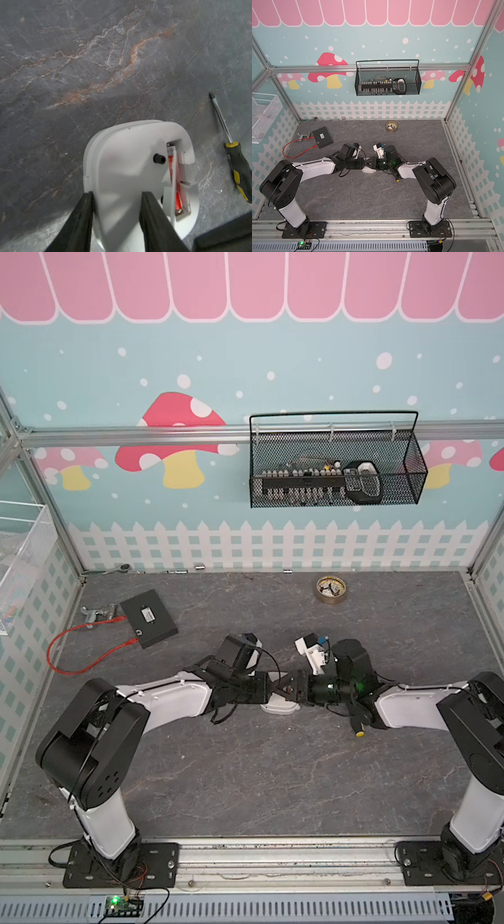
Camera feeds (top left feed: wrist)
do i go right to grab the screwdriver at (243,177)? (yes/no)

Yes

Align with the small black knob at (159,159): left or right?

right

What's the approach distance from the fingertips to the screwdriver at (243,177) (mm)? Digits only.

76

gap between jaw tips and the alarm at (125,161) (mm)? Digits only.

27

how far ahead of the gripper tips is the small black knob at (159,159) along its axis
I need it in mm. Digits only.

19

